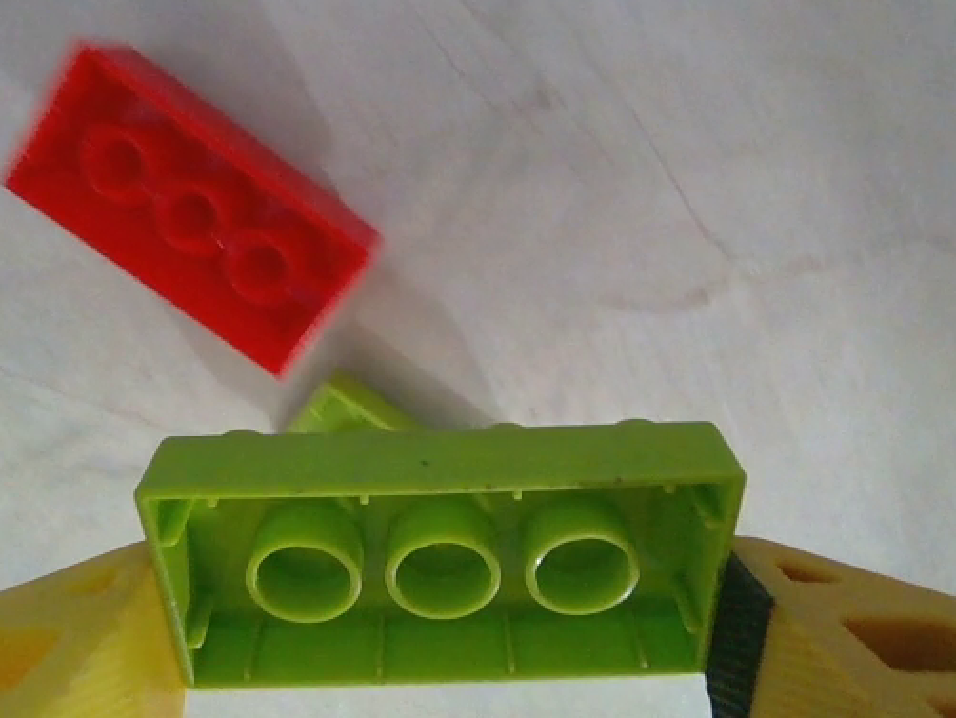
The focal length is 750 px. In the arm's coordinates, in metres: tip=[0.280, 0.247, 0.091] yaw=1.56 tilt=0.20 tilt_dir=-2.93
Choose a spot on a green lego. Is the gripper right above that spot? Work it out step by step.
Green lego: pixel (442, 553)
Spot straight below the gripper: (448, 583)
Offset right in the image: about -0.001 m
Offset up in the image: about 0.005 m
Image right, in the arm's axes = (cos(yaw), sin(yaw)) = (cos(1.56), sin(1.56)) = (0.011, 1.000)
Image up, in the arm's axes = (-sin(yaw), cos(yaw)) = (-1.000, 0.011)
Move = offset right * image right + offset up * image up = -0.001 * (0.011, 1.000) + 0.005 * (-1.000, 0.011) = (-0.005, -0.001) m
Goal = tip + move = (0.280, 0.247) + (-0.005, -0.001) = (0.275, 0.246) m
Distance to move = sqrt((-0.005)^2 + (-0.001)^2) = 0.005 m
Lined up (within 0.02 m)? 0.005 < 0.02, so yes
